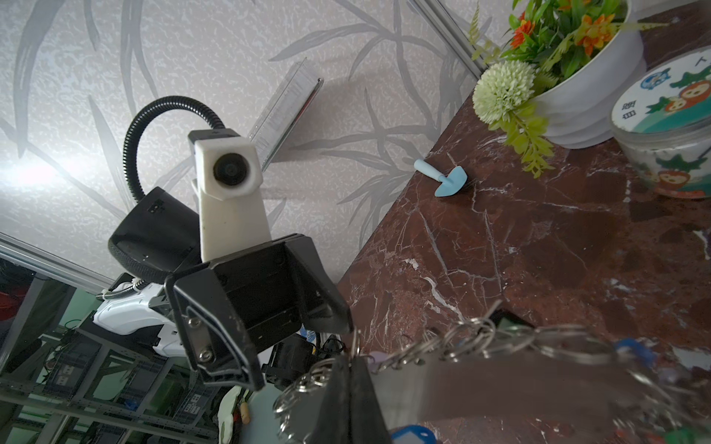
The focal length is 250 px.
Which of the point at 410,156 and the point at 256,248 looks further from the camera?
the point at 410,156

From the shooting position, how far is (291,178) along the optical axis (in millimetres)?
696

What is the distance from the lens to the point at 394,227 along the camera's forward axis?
2.072ft

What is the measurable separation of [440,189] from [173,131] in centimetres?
63.9

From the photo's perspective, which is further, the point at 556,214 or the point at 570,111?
the point at 556,214

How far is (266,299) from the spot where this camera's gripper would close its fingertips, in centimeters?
10.9

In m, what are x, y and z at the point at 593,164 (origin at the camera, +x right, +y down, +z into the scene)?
(0.311, -0.070, 0.314)

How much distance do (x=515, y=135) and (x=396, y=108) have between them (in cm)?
46.9

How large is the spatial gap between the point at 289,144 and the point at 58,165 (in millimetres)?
524

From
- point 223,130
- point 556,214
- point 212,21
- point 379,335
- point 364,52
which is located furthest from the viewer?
point 364,52

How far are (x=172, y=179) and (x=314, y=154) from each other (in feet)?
1.196

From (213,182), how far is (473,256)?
376mm

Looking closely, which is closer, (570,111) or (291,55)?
(570,111)

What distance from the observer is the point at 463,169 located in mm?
518

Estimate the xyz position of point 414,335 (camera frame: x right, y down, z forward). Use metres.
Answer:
(0.112, 0.172, 0.410)

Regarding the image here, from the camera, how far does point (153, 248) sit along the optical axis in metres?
0.208

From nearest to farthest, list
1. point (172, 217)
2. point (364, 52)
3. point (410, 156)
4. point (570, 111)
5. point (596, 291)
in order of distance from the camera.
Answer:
1. point (172, 217)
2. point (596, 291)
3. point (570, 111)
4. point (364, 52)
5. point (410, 156)

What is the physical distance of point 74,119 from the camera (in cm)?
55.7

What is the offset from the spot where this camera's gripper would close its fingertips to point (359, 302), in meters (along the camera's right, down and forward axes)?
(0.031, 0.125, 0.499)

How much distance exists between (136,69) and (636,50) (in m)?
0.833

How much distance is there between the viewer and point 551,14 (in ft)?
0.936

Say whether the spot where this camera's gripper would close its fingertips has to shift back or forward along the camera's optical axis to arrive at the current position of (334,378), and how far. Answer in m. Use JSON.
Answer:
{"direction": "back", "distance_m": 0.017}

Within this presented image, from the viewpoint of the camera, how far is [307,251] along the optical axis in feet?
0.584

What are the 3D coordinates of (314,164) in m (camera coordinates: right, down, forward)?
(-0.089, -0.154, 0.698)

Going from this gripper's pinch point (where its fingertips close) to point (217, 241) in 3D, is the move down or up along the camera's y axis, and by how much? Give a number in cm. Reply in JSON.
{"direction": "up", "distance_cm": 3.9}

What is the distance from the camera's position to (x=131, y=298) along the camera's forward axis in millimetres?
347

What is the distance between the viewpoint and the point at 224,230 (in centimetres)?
17.2
